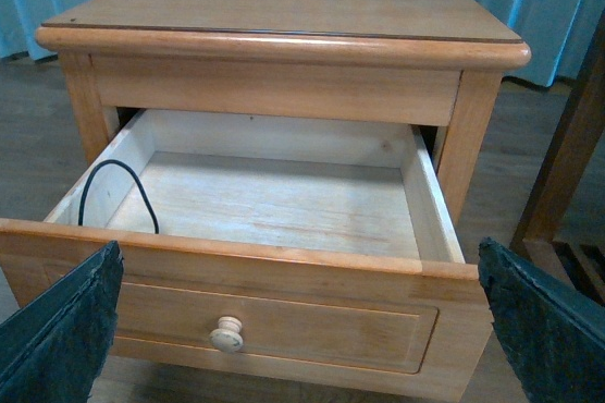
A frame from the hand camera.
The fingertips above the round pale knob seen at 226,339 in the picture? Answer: Yes.
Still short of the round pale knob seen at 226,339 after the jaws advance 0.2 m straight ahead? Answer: No.
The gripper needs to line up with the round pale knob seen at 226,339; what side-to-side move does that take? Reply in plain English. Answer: Measured left/right from the fingertips, the round pale knob seen at 226,339 sits 0.031 m left.
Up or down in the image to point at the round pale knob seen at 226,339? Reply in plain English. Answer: Judging by the wrist camera, the tool tip reaches alignment with the round pale knob seen at 226,339 by moving down.
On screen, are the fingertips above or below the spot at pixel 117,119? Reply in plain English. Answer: In the photo, the fingertips are below the spot at pixel 117,119.
